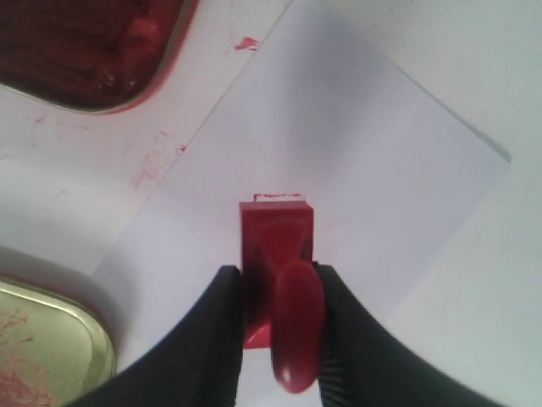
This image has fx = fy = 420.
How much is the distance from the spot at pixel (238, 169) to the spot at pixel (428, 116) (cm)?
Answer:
7.6cm
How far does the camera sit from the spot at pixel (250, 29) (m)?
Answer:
0.150m
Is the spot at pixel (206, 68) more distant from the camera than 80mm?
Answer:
yep
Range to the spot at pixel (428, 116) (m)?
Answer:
0.161m
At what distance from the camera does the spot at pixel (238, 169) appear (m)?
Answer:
0.157m
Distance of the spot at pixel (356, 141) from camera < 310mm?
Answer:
yep
